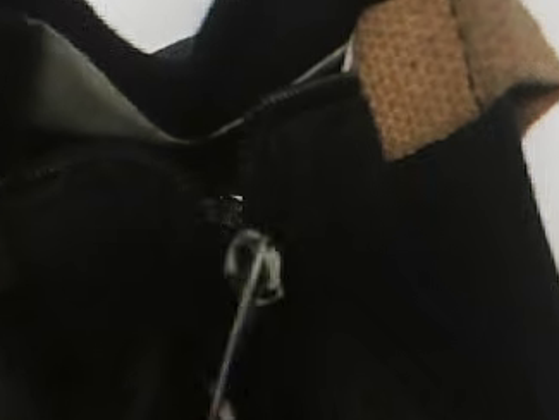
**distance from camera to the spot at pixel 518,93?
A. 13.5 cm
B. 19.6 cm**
A

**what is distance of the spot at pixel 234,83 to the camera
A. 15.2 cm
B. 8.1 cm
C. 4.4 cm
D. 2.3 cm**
A

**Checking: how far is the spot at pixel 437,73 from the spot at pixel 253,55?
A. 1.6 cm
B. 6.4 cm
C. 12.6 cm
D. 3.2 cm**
D

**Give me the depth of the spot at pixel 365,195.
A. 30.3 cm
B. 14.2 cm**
B

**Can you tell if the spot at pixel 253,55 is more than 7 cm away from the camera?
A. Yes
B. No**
A

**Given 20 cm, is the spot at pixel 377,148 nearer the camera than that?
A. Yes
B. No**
A

